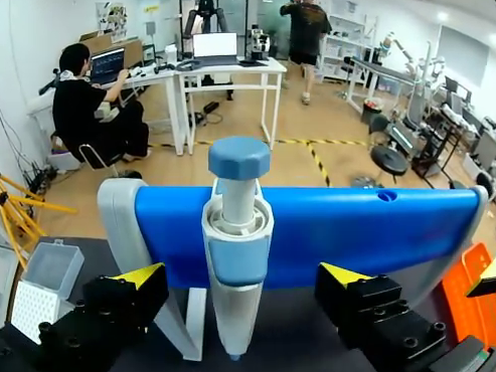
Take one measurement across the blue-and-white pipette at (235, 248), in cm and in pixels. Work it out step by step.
Real size ≈ 2.1 cm
Endpoints: (205, 248), (269, 248)
Size in pixels = 269 - 205 = 64 px
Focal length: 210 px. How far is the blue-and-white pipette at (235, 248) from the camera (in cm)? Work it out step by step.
Depth = focal length × real size / size in pixels = 210 × 2.1 / 64 = 6.9 cm
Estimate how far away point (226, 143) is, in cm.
6.2
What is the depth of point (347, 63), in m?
2.56
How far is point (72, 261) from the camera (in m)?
0.28
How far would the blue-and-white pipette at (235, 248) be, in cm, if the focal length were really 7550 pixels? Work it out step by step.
Depth = focal length × real size / size in pixels = 7550 × 2.1 / 64 = 247.7 cm
